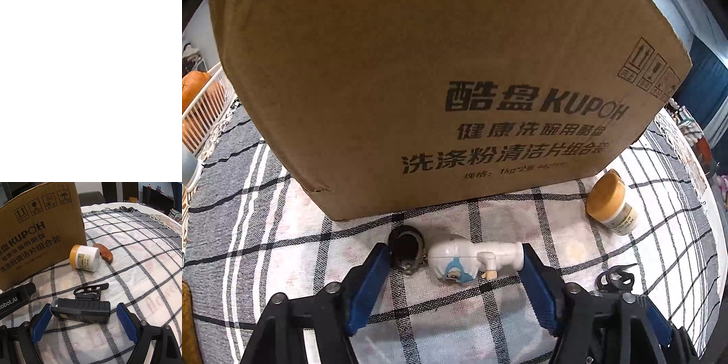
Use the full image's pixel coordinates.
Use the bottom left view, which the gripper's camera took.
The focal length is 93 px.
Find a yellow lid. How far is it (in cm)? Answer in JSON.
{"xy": [74, 256], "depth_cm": 13.6}
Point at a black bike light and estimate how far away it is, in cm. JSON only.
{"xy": [80, 310], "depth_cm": 9.5}
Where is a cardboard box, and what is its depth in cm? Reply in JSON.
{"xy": [29, 240], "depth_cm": 11.9}
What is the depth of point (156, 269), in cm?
13.7
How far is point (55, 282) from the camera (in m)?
0.158
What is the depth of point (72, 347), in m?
0.095
